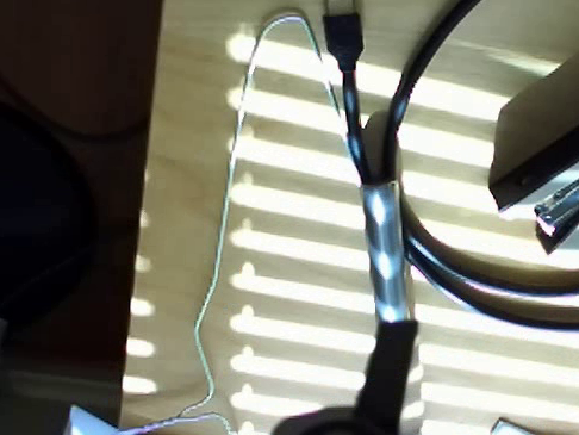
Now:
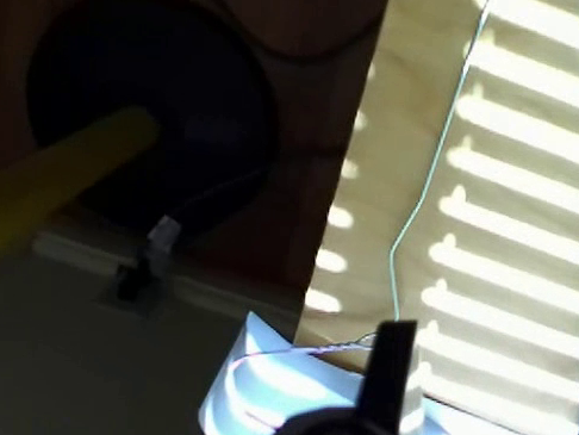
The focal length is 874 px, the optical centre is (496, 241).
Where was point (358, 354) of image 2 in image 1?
[182, 426]
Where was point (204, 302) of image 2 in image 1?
[43, 392]
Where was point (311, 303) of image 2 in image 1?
[129, 388]
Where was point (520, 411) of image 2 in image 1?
out of view
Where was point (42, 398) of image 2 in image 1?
out of view
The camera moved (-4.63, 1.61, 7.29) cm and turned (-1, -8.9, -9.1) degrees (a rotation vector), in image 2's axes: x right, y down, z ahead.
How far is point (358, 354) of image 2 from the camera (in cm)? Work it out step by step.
In image 1: (182, 426)
Lens distortion: small
Without the rotation = (182, 426) rotated by (1, 8.9, 9.1) degrees = (306, 363)
Shift in x = 306 - 358 = -52 px
Pixels from centre = 306 - 496 = -190 px
Depth = (focal length · move right - pixels from centre · move ahead) / shift = (874 · (-4.63) - (-190) · 7.29) / (-52) = (-4046.62 - (-1385.1)) / (-52) = -2661.52 / (-52) = 51.2 cm
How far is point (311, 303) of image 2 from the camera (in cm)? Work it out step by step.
In image 1: (129, 388)
Lens distortion: small
Without the rotation = (129, 388) rotated by (1, 8.9, 9.1) degrees = (264, 319)
Shift in x = 264 - 311 = -47 px
Pixels from centre = 264 - 496 = -232 px
Depth = (focal length · move right - pixels from centre · move ahead) / shift = (874 · (-4.63) - (-232) · 7.29) / (-47) = (-4046.62 - (-1691.28)) / (-47) = -2355.34 / (-47) = 50.1 cm
